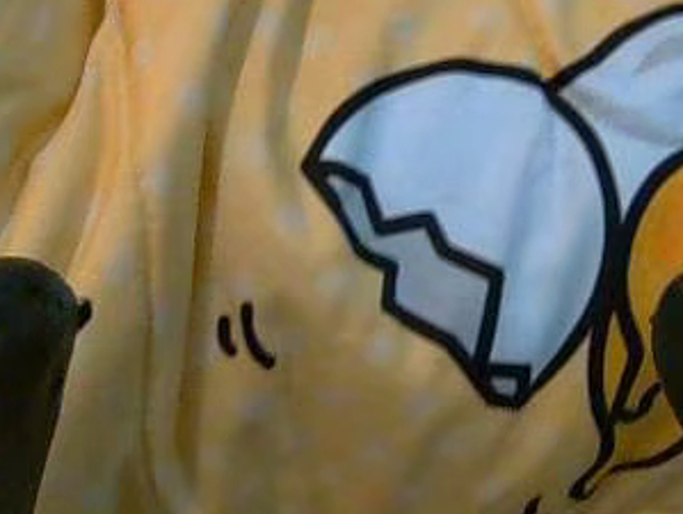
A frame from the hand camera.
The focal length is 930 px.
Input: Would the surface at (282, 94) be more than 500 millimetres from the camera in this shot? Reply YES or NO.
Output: NO
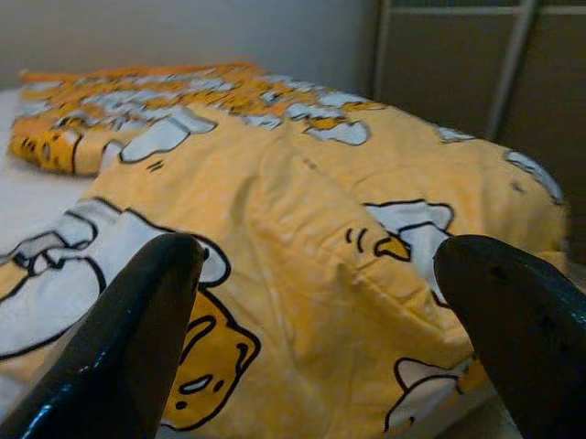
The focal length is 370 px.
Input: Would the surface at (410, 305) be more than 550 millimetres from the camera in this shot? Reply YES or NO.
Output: NO
